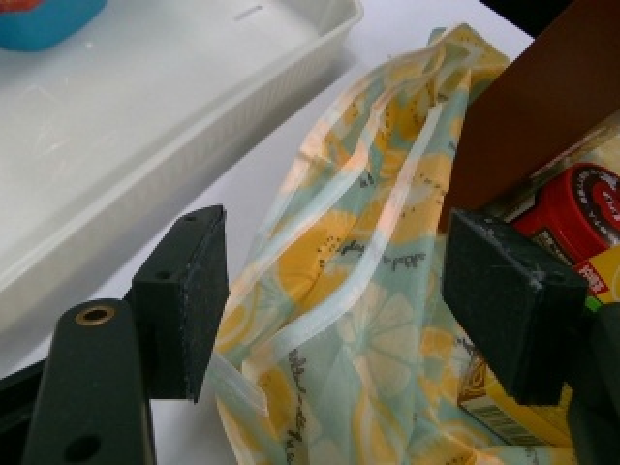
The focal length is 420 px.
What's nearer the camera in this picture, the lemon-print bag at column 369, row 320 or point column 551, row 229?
The lemon-print bag at column 369, row 320
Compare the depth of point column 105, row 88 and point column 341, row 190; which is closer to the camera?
Point column 341, row 190
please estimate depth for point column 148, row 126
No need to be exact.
9in
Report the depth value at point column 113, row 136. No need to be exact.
8in
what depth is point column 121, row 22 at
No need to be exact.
10in
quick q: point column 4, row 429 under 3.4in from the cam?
Yes
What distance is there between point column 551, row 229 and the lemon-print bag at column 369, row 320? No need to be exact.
5in
